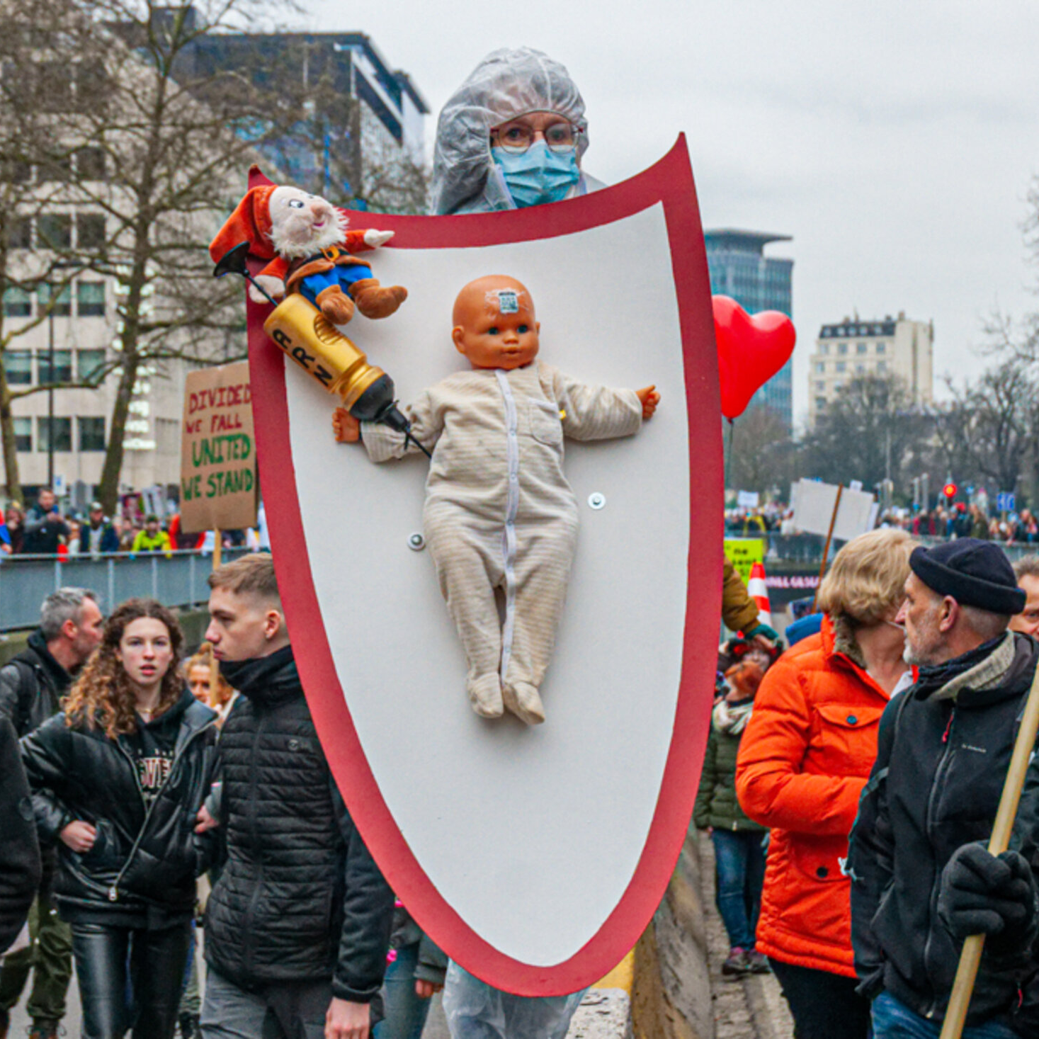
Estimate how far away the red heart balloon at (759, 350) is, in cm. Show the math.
Edges: (718, 295), (729, 420)
Physical span ~ 32.9 cm
Apparent span = sqrt((729 - 718)**2 + (420 - 295)**2) = 125 px
Focal length ~ 1710 px
Distance = focal length * physical span / apparent span = 1710 * 32.9 / 125 = 450.1 cm
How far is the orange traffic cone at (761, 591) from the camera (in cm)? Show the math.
Edges: (754, 561), (762, 623)
Physical span ~ 30.8 cm
Apparent span = sqrt((762 - 754)**2 + (623 - 561)**2) = 63 px
Distance = focal length * physical span / apparent span = 1710 * 30.8 / 63 = 836.0 cm
